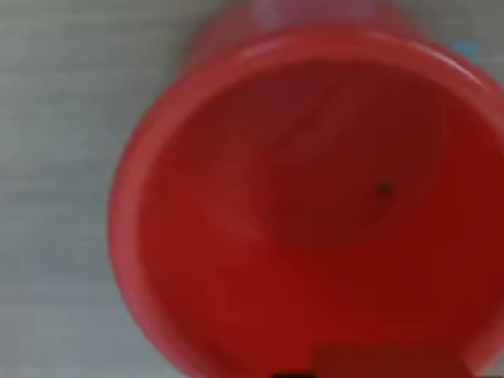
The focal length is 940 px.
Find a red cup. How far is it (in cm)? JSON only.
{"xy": [332, 182], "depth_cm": 27.2}
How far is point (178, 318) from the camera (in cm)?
22.6
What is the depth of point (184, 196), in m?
0.268
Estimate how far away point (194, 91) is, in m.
0.192
